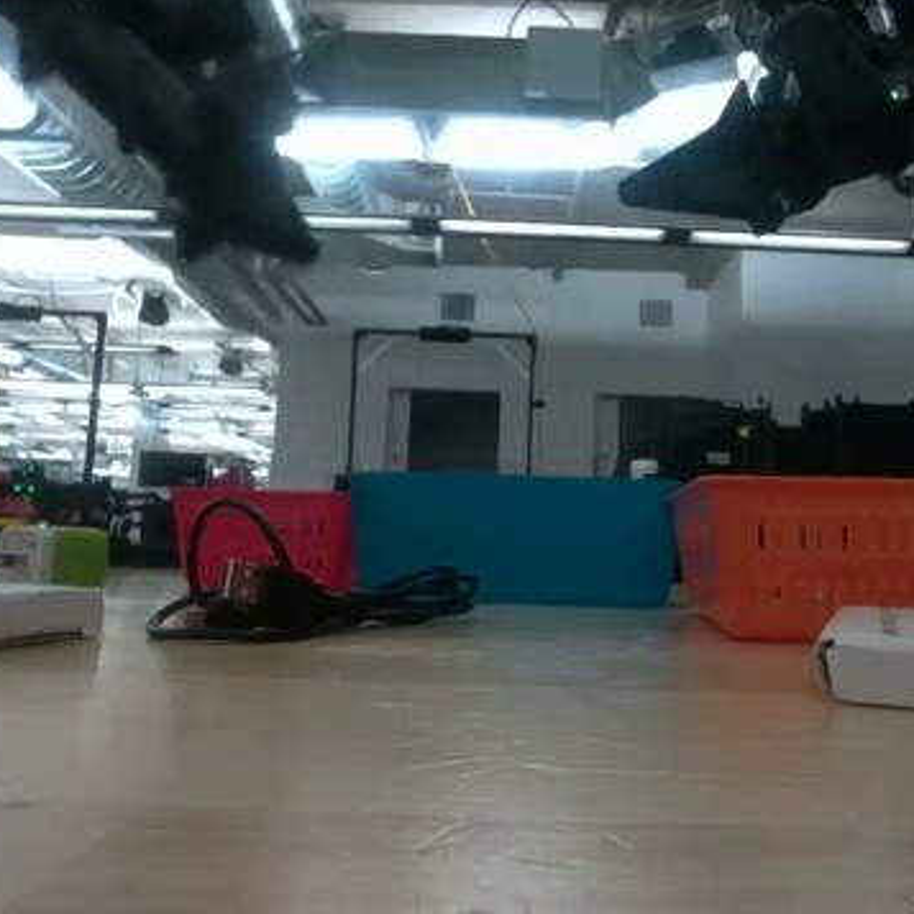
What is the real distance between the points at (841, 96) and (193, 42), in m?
0.439
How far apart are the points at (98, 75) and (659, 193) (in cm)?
36.2
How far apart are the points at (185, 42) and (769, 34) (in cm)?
40.1
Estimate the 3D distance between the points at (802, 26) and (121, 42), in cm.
41.8
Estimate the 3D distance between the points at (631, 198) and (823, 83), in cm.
12.0
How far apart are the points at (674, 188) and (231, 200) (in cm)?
28.1
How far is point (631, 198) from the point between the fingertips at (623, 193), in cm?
0.7
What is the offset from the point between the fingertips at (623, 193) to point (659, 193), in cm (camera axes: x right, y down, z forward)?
1.7, 0.4, -1.1
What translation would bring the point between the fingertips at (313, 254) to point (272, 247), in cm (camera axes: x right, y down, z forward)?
-2.7, -0.5, -0.2
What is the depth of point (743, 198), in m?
0.418
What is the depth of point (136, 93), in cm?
52.4
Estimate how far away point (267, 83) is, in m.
0.508
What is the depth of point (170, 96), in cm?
52.8
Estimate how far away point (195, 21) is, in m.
0.564
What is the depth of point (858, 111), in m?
0.341
